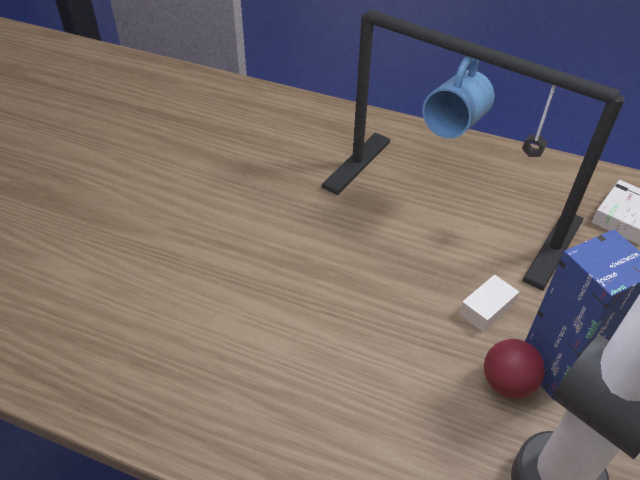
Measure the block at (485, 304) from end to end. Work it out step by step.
Real span ≈ 7.0 cm
Endpoints: (468, 320), (508, 285)
Apparent span = √((508 - 468)² + (320 - 285)²) = 53 px
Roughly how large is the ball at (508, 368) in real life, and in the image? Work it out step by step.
Real span ≈ 6.4 cm
Endpoints: (484, 368), (544, 368)
Apparent span = 544 - 484 = 60 px
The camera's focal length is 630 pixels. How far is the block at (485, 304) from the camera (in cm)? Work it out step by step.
Distance = focal length · real span / apparent span = 630 · 7.0 / 53 = 83.2 cm
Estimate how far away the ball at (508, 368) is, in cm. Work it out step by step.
Distance = focal length · real span / apparent span = 630 · 6.4 / 60 = 67.2 cm
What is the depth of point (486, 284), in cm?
81.9
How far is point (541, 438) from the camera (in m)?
0.664
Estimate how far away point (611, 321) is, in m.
0.642
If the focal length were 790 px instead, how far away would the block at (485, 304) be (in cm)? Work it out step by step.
Distance = focal length · real span / apparent span = 790 · 7.0 / 53 = 104.3 cm
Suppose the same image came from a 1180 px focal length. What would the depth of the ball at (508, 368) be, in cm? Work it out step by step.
Distance = focal length · real span / apparent span = 1180 · 6.4 / 60 = 125.9 cm
